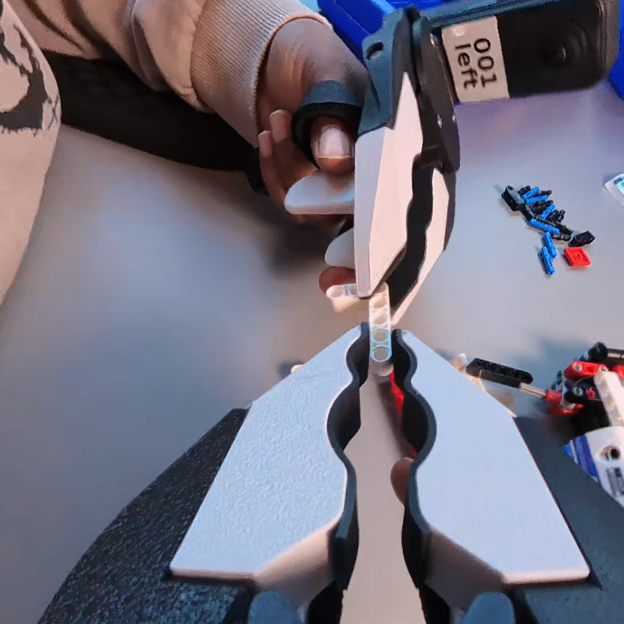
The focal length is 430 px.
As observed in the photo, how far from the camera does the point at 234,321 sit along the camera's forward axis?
0.799ft

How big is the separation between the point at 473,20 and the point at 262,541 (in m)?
0.249

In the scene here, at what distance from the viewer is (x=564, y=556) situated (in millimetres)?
55

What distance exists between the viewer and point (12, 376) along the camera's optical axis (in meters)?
0.216

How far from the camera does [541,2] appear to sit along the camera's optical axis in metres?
0.194

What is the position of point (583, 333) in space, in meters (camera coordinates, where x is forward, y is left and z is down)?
(0.257, -0.184, 0.015)

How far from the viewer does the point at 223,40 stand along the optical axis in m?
0.271

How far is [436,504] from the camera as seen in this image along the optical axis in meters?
0.067

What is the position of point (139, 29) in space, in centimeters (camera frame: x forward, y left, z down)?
(29.4, 9.2, -15.7)

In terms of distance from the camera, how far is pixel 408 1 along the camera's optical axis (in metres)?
0.530

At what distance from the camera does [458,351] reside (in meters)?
0.241

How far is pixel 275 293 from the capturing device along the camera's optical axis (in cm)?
25.8

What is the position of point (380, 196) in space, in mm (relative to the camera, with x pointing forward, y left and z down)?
(163, -28, -41)
